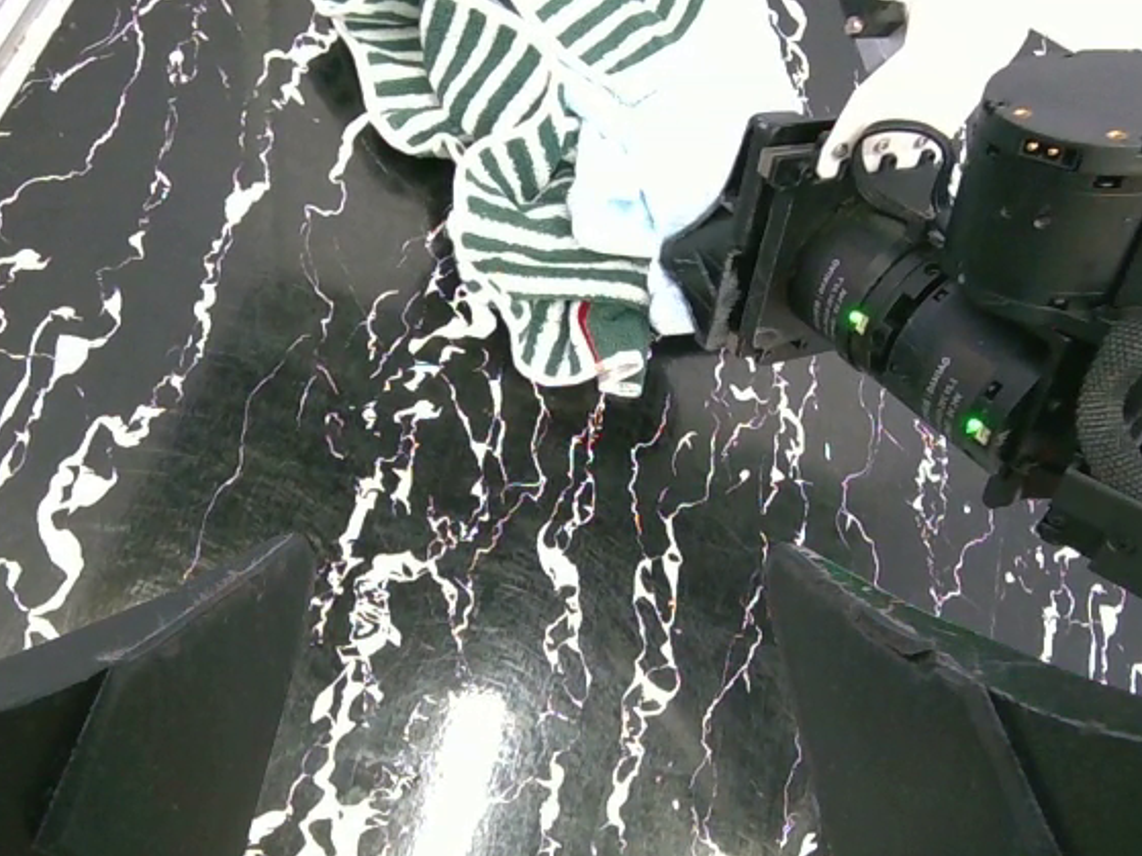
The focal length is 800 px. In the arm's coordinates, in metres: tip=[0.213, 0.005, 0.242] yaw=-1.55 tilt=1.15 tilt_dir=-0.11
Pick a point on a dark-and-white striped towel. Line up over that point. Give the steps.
Dark-and-white striped towel: pixel (507, 72)
Where the gripper would land: (389, 624)
Offset right in the image: about 0.034 m
Offset up in the image: about 0.268 m
Image right, in the arm's axes = (cos(yaw), sin(yaw)) = (cos(-1.55), sin(-1.55)) = (0.021, -1.000)
Image up, in the arm's axes = (-sin(yaw), cos(yaw)) = (1.000, 0.021)
Move = offset right * image right + offset up * image up = 0.034 * (0.021, -1.000) + 0.268 * (1.000, 0.021) = (0.269, -0.028) m
Target = tip + move = (0.213, 0.005) + (0.269, -0.028) = (0.482, -0.023) m
Distance to move = sqrt(0.269^2 + (-0.028)^2) = 0.270 m
Lined up to begin with (within 0.02 m)? 0.270 >= 0.02, so no
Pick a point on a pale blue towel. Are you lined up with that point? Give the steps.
Pale blue towel: pixel (652, 144)
Where the gripper would land: (389, 624)
Offset right in the image: about 0.097 m
Offset up in the image: about 0.220 m
Image right, in the arm's axes = (cos(yaw), sin(yaw)) = (cos(-1.55), sin(-1.55)) = (0.021, -1.000)
Image up, in the arm's axes = (-sin(yaw), cos(yaw)) = (1.000, 0.021)
Move = offset right * image right + offset up * image up = 0.097 * (0.021, -1.000) + 0.220 * (1.000, 0.021) = (0.222, -0.092) m
Target = tip + move = (0.213, 0.005) + (0.222, -0.092) = (0.435, -0.087) m
Distance to move = sqrt(0.222^2 + (-0.092)^2) = 0.240 m
Lined up (within 0.02 m)? 0.240 >= 0.02, so no
